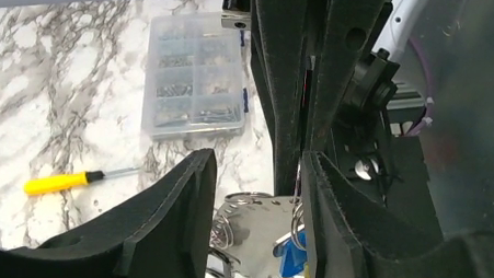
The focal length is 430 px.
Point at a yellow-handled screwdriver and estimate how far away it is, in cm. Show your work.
Position in the image: (58, 183)
Endpoints: (24, 189), (138, 168)
Apparent size = √((138 − 24)² + (189 − 168)²) = 116 px
Real size ≈ 14.3 cm
Depth = focal length × real size / apparent size = 430 × 14.3 / 116 = 53.0 cm
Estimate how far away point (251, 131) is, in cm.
59.6
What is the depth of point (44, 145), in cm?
59.2
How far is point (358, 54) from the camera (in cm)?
16.3
